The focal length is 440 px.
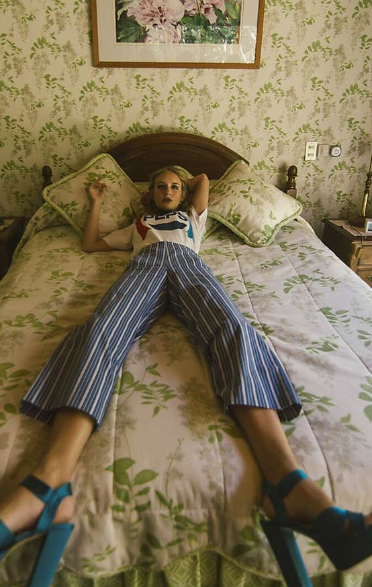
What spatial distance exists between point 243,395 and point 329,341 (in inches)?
19.2

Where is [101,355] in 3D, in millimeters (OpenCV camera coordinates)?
(-237, 172, 1241)

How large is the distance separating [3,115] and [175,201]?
129cm

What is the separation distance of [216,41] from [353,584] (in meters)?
2.60

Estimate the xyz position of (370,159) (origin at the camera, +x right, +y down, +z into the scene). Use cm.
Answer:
(118, -86, 288)

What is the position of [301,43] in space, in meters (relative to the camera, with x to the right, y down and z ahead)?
(0.67, -1.47, 2.59)

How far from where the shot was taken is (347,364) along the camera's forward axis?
1.35m

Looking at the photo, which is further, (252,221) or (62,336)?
(252,221)

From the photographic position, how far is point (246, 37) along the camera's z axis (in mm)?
2547

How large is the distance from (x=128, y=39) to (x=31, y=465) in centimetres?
236

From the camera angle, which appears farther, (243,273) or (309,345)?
(243,273)

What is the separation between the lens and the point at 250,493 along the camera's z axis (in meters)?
1.01

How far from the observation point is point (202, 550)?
1016 mm

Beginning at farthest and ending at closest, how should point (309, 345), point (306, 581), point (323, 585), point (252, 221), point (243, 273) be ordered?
point (252, 221), point (243, 273), point (309, 345), point (323, 585), point (306, 581)

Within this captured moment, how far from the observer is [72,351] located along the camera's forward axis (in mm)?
1258

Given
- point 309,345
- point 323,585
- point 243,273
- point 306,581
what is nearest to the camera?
point 306,581

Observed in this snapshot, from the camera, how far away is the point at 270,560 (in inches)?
40.0

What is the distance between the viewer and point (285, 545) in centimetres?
95

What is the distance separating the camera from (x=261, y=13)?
2.49 metres

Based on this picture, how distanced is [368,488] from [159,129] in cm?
232

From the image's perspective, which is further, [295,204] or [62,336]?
[295,204]

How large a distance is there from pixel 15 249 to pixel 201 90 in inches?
57.1

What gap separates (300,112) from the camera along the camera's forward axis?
2.75 m
